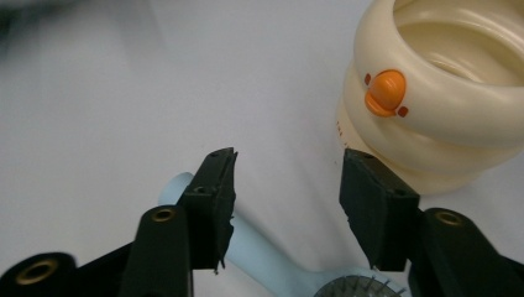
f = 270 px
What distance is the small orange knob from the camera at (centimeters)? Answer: 11.6 centimetres
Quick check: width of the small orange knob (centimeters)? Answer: 1.5 centimetres
